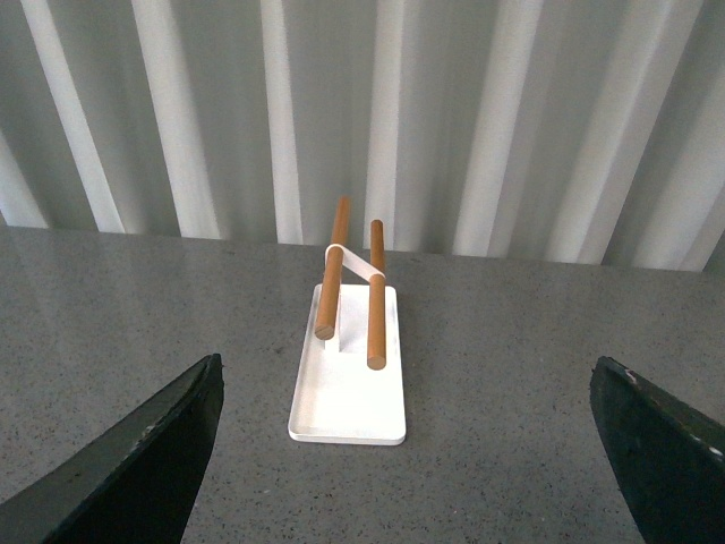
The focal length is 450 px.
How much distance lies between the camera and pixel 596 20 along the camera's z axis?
553 mm

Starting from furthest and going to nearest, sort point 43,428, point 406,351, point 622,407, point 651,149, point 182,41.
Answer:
point 651,149 → point 182,41 → point 406,351 → point 43,428 → point 622,407

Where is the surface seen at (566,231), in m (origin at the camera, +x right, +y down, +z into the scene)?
(0.323, -0.074, 0.710)

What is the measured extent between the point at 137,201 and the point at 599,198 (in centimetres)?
71.4

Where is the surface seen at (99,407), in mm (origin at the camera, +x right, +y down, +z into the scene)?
(-252, 124, 431)

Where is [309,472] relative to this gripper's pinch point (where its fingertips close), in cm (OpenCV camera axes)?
(-5.3, 14.2, 28.0)

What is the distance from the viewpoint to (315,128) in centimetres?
63.3

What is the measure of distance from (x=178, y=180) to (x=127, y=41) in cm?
19.2

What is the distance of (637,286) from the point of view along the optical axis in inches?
26.20

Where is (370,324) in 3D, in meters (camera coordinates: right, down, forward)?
(0.008, 0.039, 0.382)

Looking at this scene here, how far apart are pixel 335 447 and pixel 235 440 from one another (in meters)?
0.091

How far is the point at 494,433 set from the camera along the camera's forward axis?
1.395ft

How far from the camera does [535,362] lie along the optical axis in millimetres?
513

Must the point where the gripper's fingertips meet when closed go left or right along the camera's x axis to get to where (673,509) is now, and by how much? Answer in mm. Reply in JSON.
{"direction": "right", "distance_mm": 45}

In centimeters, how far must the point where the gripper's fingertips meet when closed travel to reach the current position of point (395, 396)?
36.7

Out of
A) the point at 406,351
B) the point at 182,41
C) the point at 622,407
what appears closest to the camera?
the point at 622,407

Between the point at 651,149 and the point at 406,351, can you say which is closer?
the point at 406,351

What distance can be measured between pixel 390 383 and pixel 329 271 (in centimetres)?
14.6

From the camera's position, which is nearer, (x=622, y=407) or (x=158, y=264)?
(x=622, y=407)

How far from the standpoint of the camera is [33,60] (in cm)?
61.5

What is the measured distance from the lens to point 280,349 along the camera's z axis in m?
0.511

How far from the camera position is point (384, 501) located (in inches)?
14.25

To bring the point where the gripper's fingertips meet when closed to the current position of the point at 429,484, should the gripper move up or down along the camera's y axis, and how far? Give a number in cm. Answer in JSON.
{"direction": "down", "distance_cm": 15.1}

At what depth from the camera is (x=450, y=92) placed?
60.8cm

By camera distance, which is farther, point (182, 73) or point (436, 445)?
point (182, 73)

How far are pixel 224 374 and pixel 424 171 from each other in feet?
1.302

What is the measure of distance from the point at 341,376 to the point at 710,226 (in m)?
0.605
